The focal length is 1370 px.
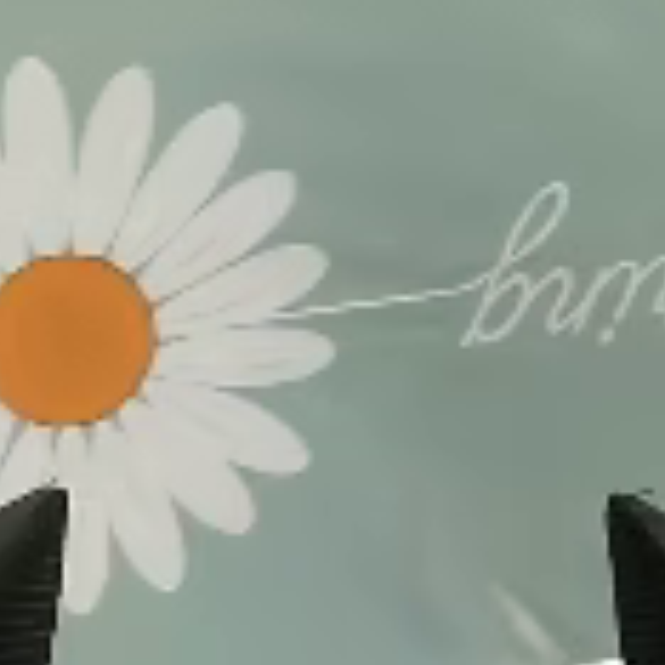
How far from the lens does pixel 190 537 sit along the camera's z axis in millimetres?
315

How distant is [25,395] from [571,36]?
0.153 m

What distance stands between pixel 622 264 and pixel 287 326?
89mm

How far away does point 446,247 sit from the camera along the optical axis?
0.325 m

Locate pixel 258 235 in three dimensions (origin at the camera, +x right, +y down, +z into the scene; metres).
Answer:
(-0.017, -0.022, 0.310)

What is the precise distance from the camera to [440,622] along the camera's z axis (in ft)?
1.118

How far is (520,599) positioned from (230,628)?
3.02 inches

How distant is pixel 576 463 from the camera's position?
347 millimetres

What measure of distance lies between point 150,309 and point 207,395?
24mm

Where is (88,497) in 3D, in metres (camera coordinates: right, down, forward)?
(-0.054, 0.036, 0.303)

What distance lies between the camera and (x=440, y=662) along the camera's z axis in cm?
34.3

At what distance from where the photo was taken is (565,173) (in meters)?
0.332

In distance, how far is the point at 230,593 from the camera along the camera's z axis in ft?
1.049

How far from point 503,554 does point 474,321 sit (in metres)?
0.061

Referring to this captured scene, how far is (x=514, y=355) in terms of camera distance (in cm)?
33.6

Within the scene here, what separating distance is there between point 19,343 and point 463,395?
107 millimetres

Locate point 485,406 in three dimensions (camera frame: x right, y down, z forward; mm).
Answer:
(38, 18, 336)

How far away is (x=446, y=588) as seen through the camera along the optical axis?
340 millimetres
